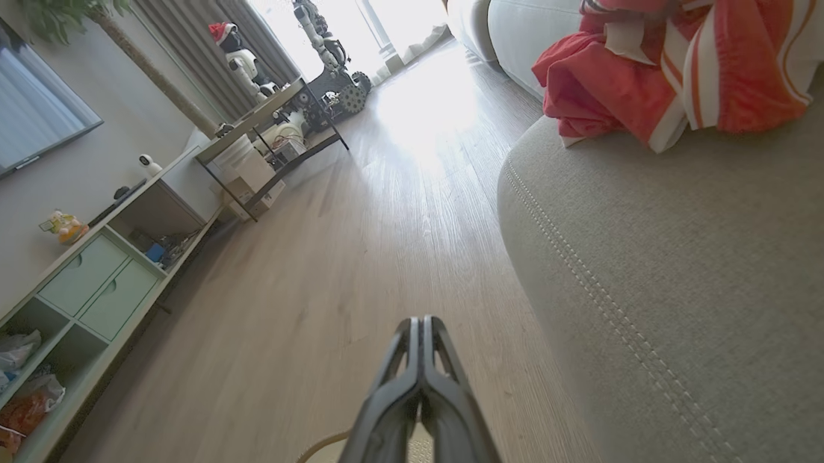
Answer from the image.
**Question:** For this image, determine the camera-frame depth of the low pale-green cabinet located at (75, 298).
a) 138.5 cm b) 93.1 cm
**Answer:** a

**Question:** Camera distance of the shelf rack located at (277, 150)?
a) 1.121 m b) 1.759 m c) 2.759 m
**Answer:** c

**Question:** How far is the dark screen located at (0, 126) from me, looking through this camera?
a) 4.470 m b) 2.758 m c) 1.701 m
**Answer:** c

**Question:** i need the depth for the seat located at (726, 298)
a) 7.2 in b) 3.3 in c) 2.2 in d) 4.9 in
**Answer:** a

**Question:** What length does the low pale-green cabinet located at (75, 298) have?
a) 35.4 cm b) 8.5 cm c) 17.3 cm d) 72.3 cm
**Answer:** a

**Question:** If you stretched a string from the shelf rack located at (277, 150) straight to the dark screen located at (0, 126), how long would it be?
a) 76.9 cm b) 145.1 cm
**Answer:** b

